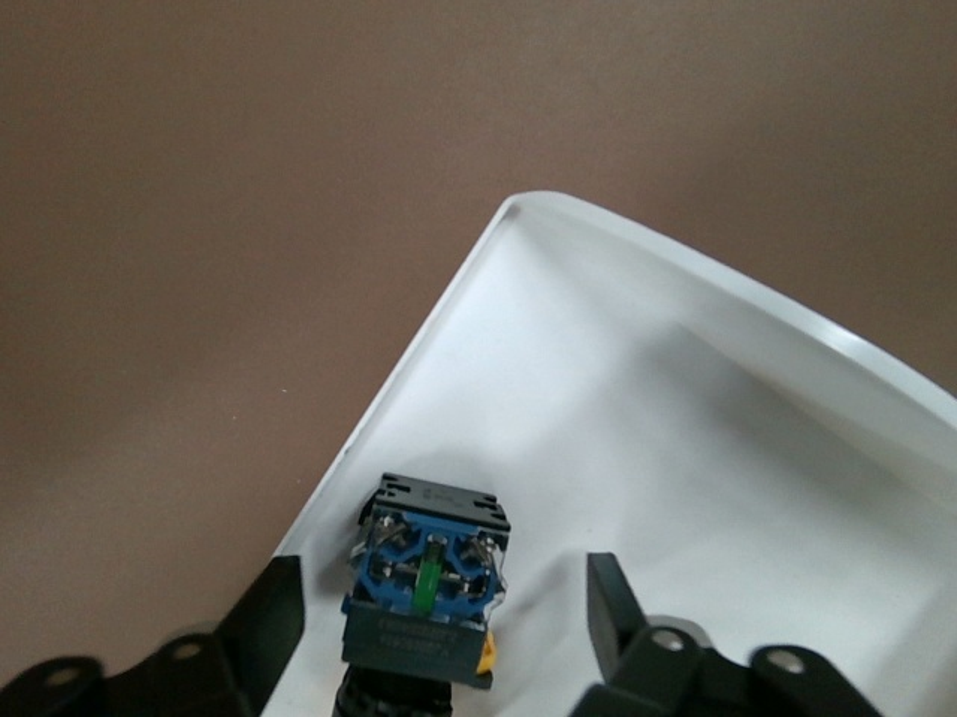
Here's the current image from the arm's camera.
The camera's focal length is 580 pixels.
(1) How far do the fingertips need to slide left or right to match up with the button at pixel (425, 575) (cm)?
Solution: 0.2 centimetres to the left
